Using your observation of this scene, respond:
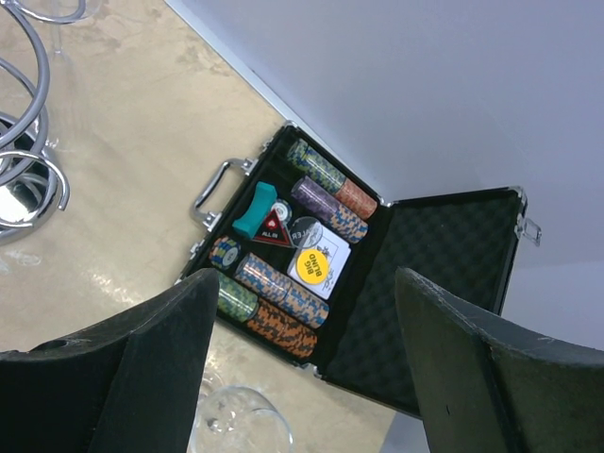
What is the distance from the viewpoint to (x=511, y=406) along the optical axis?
65 mm

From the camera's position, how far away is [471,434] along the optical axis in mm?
81

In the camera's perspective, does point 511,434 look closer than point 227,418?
Yes

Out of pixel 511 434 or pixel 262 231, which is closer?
pixel 511 434

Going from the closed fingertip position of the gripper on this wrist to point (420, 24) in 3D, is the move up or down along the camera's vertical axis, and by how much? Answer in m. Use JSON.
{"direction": "up", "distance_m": 0.252}

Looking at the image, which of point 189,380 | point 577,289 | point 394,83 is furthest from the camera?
point 577,289

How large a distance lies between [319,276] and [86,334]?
450 millimetres

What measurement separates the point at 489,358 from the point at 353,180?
52.1cm

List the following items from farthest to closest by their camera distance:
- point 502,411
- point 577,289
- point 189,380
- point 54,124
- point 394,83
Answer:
point 577,289, point 394,83, point 54,124, point 189,380, point 502,411

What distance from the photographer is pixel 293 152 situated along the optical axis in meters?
0.537

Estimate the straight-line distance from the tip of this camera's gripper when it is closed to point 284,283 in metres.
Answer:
0.339

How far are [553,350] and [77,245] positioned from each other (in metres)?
0.468

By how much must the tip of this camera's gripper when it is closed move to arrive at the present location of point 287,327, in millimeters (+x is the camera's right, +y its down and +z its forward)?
(-27, 103, 326)

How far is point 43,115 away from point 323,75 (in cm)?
37.5

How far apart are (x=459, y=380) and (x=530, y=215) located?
54.0 centimetres

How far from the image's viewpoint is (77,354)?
64mm

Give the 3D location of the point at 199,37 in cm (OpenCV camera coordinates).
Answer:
(-16.2, -28.7, 54.1)

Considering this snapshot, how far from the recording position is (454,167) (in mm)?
545

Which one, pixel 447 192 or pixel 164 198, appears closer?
pixel 164 198

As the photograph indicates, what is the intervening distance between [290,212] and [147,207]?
0.627ft

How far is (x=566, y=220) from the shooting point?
51.5 cm

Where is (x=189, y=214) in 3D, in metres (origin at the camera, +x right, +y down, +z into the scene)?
(-0.158, -0.023, 0.487)

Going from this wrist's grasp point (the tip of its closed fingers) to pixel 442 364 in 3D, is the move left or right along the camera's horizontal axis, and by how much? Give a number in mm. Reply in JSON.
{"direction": "right", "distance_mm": 37}

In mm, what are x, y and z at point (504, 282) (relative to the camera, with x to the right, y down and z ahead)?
(214, 55, 406)

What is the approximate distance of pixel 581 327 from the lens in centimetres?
48.9

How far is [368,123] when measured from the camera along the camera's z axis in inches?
22.18

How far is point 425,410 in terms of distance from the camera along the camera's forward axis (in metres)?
0.113
